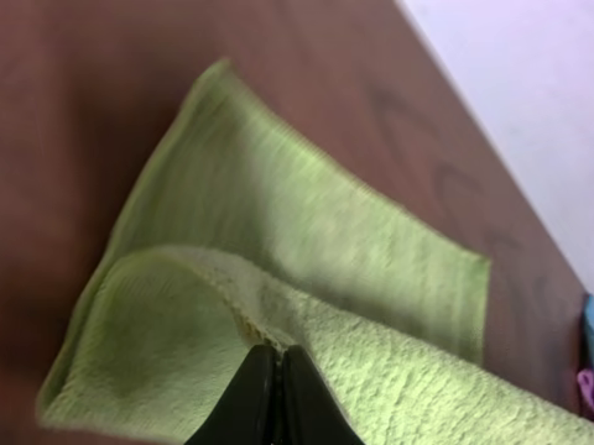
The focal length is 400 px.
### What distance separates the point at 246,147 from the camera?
7.8 in

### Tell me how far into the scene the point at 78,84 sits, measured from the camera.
5.7 in

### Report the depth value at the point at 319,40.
9.9 in

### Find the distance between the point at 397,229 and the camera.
11.1 in

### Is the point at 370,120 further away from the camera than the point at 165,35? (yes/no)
Yes

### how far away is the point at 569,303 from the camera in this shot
22.2 in

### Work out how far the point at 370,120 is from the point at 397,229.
3.0 in

